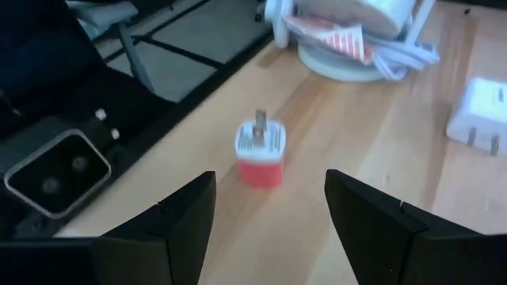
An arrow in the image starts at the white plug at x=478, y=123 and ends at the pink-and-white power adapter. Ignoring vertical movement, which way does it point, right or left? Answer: left
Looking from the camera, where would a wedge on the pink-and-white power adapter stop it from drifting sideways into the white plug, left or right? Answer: right
